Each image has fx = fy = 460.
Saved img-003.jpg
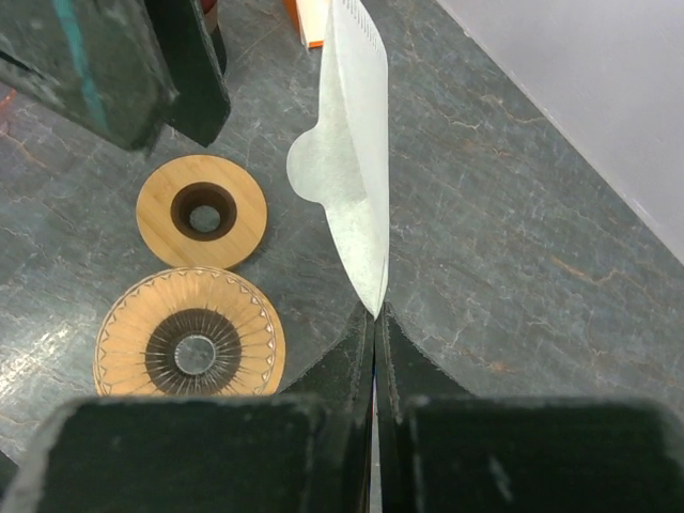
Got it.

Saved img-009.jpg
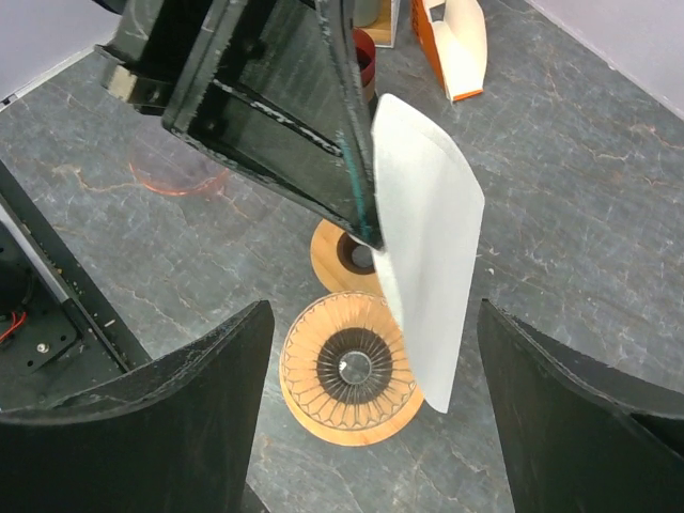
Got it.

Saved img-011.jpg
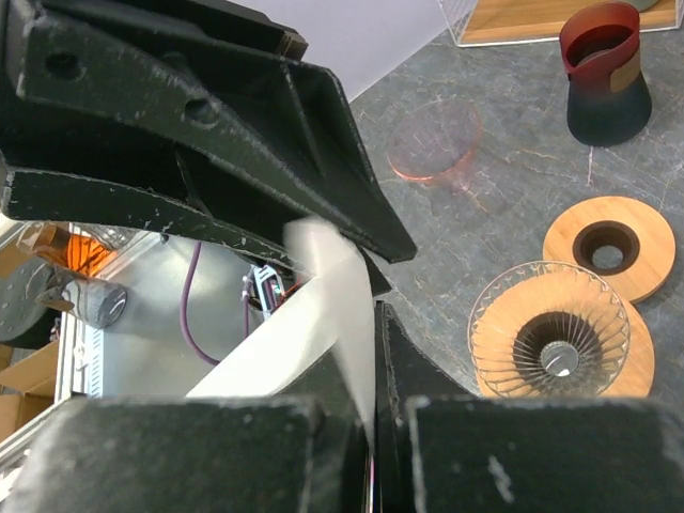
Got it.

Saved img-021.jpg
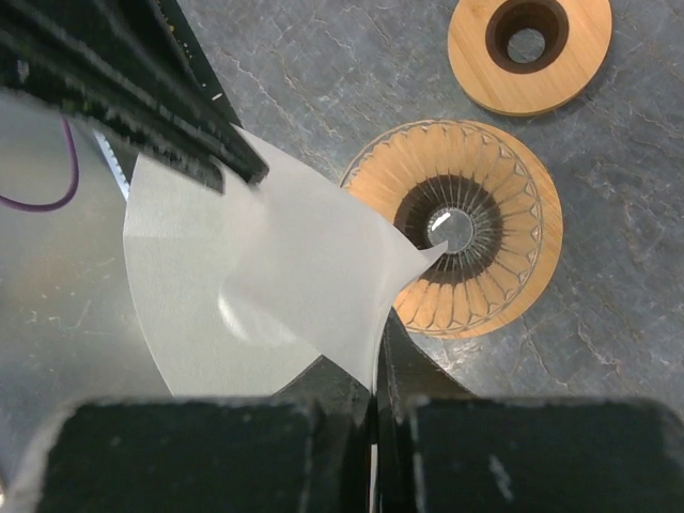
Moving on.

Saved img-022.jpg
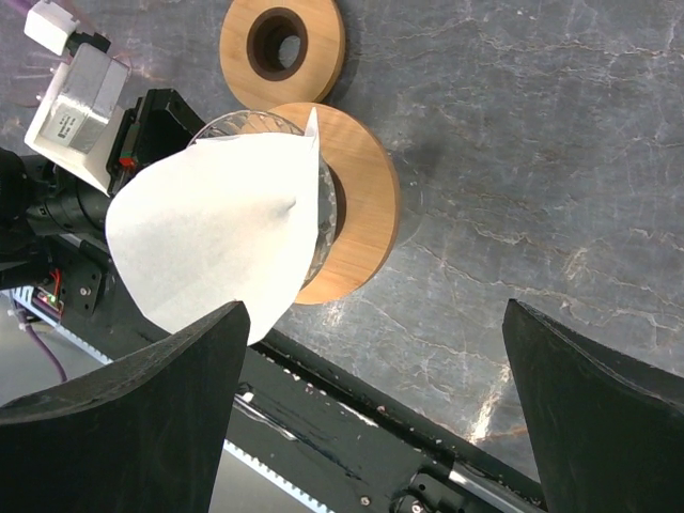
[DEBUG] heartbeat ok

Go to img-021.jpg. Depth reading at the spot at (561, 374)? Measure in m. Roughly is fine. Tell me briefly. The depth is 0.36 meters.
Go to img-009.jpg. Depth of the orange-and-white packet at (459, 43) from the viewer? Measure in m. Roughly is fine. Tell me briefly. Close to 0.61 meters.
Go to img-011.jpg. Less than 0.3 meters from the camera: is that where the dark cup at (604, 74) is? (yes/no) No
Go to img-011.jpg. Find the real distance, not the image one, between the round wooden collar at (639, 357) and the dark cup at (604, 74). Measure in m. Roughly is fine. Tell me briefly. Just about 0.29 meters.
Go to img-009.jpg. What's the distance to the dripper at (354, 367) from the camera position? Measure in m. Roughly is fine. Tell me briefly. That's 0.38 meters.
